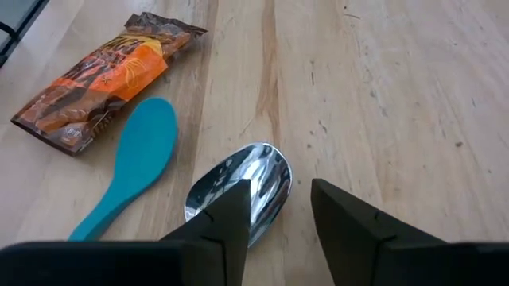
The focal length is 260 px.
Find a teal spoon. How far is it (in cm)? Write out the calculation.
Location: (140, 162)
Edges: (101, 235), (167, 101)
Span in pixels = √((167 - 101)² + (235 - 101)²) = 149 px
Physical span ≈ 7.7 cm
Distance = focal length × physical span / span in pixels = 260 × 7.7 / 149 = 13.4 cm
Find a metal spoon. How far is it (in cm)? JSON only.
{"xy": [266, 179], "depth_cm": 11.2}
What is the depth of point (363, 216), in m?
0.070
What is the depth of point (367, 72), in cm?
15.8
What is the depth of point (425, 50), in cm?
16.0
